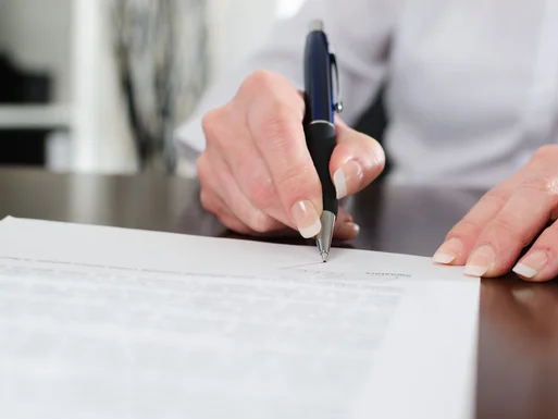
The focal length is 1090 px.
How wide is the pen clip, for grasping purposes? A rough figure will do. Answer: About 4 millimetres, judging by the image.
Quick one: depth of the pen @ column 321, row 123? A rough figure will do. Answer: Around 578 millimetres.
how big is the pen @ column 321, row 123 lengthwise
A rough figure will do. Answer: 128 millimetres.
